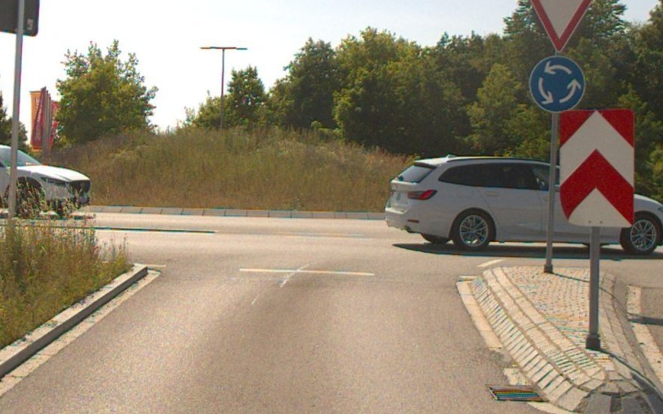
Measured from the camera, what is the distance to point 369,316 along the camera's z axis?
1109cm

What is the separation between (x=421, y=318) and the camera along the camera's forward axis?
1097 centimetres

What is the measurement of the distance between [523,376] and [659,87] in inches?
2840

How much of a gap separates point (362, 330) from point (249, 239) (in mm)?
9960

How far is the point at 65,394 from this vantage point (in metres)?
7.33

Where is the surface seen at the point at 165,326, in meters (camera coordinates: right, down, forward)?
(-1.37, 0.94, 10.12)

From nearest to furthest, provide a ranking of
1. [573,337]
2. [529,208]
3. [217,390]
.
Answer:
[217,390], [573,337], [529,208]

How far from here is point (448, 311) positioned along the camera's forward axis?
11736mm

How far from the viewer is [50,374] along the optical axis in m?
7.91

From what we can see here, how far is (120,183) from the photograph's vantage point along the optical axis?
1475 inches

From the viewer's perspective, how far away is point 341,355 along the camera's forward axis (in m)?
9.04

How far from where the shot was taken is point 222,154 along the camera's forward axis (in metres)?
39.5

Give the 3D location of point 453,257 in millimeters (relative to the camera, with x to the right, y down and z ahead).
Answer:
(1716, 678, 17739)

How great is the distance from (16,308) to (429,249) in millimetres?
10799

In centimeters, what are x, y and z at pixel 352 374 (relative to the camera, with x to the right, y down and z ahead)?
(13, 106, 828)

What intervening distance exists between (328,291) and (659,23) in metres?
70.7

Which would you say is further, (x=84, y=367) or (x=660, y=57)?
(x=660, y=57)

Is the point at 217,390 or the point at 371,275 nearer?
the point at 217,390

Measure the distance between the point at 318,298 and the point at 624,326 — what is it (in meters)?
3.33

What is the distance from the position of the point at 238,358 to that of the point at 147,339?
0.97 metres

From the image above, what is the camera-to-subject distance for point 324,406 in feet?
24.1

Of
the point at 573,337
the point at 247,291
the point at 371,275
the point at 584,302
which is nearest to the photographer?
the point at 573,337

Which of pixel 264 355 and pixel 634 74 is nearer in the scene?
pixel 264 355
